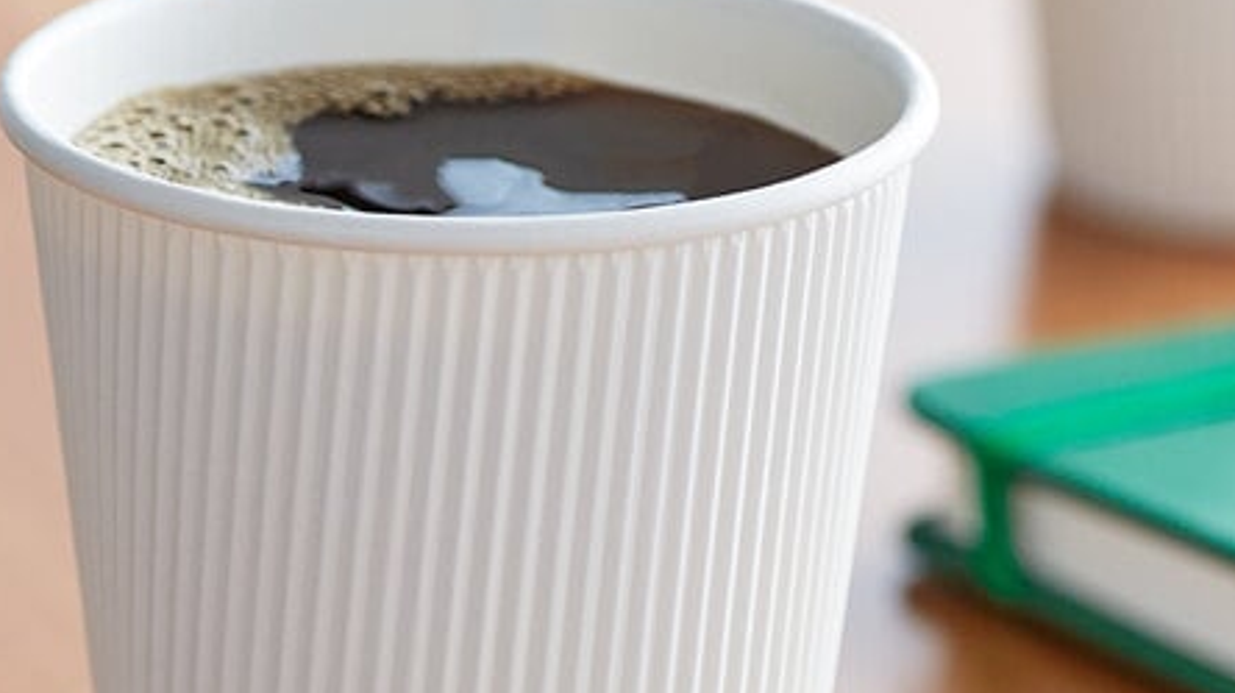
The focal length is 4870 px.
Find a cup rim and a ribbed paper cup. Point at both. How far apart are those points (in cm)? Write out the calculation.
Cup rim: pixel (471, 229), depth ≈ 45.1 cm
Ribbed paper cup: pixel (468, 594), depth ≈ 47.2 cm
Gap in the image plane ≈ 3.4 cm
Depth gap = 47.2 - 45.1 = 2.1 cm
Straight-line distance = sqrt(gap in the image plane^2 + depth gap^2) = sqrt(3.4^2 + 2.1^2) = 4.0 cm
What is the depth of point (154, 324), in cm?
46.7
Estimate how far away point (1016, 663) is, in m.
0.64
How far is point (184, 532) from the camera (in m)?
0.48
